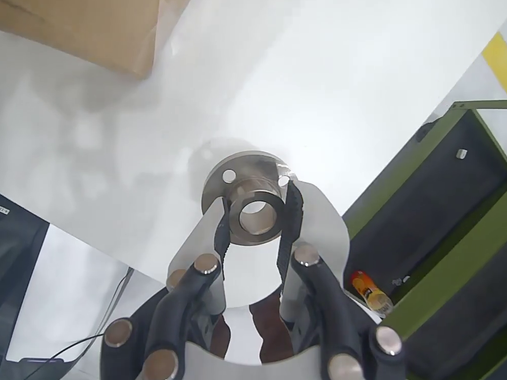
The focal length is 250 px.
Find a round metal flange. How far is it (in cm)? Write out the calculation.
Position in the image: (253, 179)
Edges: (204, 185), (283, 207)
Size in pixels = √((283 - 204)² + (207 - 185)²) = 82 px
True size ≈ 4.2 cm
Distance = focal length × true size / size in pixels = 250 × 4.2 / 82 = 12.8 cm
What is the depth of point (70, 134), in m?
0.159
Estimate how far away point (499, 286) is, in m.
0.517
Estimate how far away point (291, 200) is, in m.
0.113
